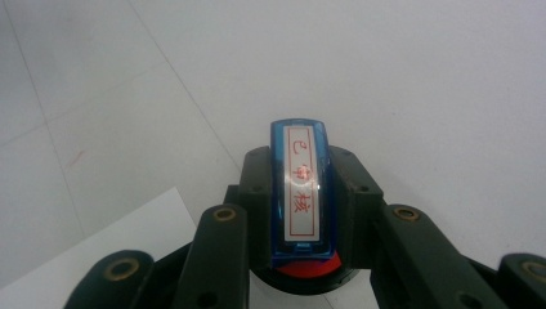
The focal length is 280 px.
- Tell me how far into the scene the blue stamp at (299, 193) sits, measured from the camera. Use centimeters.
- ~9 centimeters.
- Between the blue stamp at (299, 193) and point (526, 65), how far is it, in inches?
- ~8 inches.
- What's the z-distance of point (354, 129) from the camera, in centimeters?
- ~17 centimeters.
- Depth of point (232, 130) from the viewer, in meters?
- ~0.18 meters.
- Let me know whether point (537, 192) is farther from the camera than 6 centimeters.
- Yes.
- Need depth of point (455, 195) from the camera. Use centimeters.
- ~15 centimeters.
